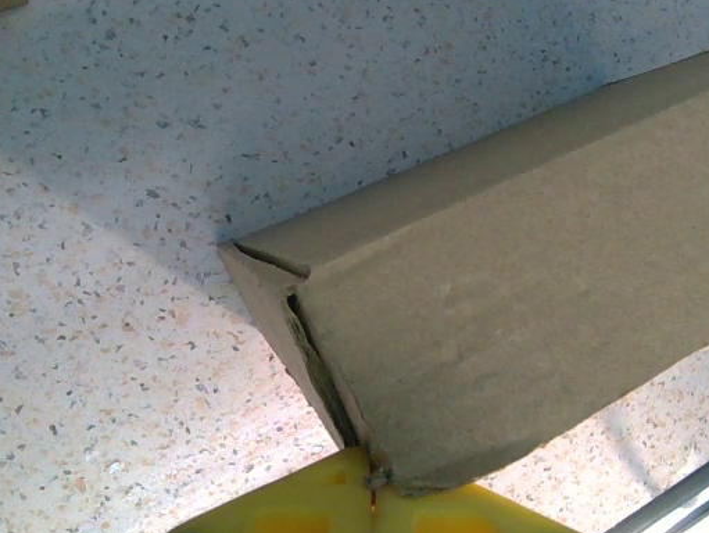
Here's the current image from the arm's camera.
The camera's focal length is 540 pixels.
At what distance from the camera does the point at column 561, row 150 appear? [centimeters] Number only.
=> 10.0
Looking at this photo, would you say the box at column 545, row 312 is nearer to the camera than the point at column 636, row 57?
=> Yes.
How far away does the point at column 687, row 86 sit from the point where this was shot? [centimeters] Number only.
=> 12.1
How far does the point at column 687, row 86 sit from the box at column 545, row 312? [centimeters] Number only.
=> 7.5
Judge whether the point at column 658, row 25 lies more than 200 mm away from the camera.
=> Yes.
